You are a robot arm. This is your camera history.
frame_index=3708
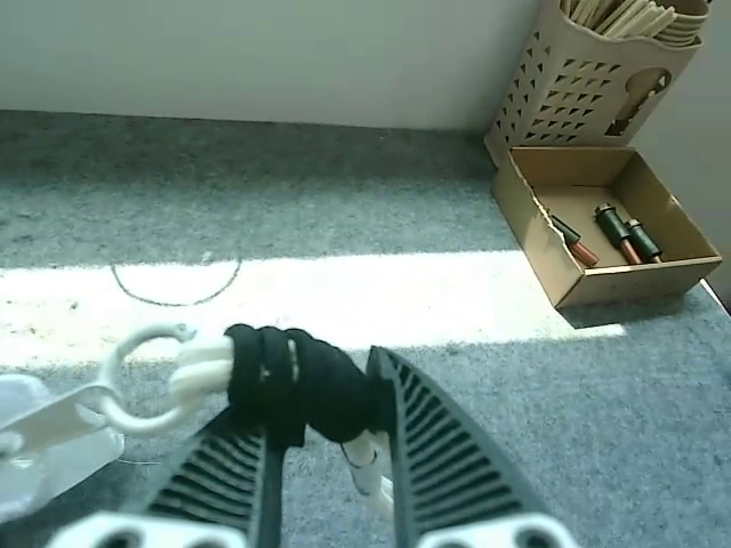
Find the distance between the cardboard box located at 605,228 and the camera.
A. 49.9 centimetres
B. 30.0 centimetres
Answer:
A
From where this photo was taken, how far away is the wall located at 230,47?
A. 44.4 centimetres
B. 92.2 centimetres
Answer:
A
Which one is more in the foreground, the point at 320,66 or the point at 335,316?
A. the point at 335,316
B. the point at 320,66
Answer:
A
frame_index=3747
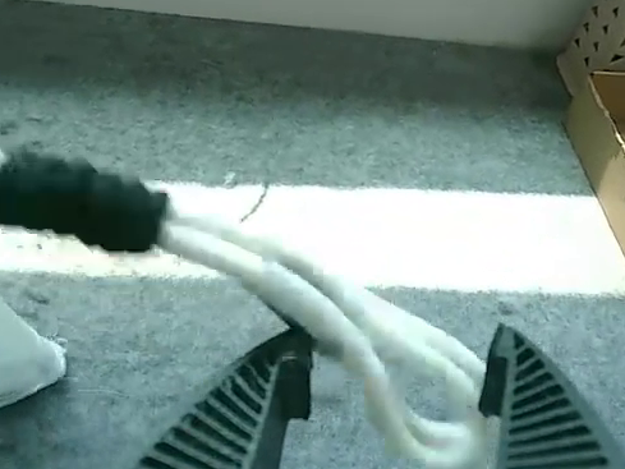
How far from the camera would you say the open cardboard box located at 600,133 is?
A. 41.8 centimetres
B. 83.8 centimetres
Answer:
A
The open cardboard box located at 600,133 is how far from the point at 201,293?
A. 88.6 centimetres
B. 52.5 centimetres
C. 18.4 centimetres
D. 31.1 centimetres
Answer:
D
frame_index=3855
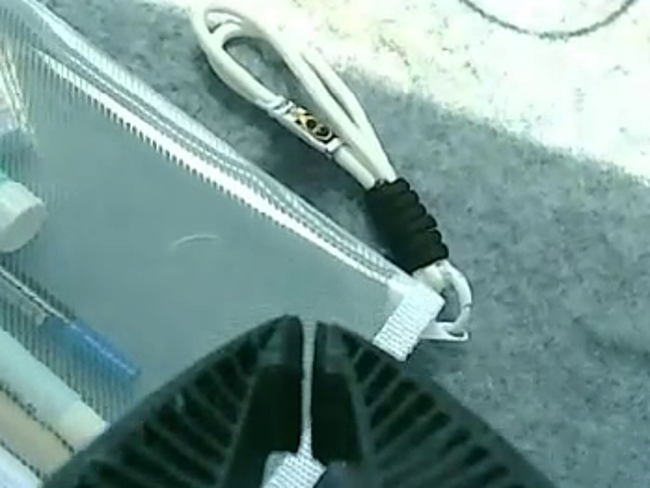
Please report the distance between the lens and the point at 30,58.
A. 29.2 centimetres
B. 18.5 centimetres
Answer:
A
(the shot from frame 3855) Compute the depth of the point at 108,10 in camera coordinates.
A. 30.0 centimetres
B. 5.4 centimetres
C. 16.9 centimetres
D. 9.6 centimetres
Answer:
A
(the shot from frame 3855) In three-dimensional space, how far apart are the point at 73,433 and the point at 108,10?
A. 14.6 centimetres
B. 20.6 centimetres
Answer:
A
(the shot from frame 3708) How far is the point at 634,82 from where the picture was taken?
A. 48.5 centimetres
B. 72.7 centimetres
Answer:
A
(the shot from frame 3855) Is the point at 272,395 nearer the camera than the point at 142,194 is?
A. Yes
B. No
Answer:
A
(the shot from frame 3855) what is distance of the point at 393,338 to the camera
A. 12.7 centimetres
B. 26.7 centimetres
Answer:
B
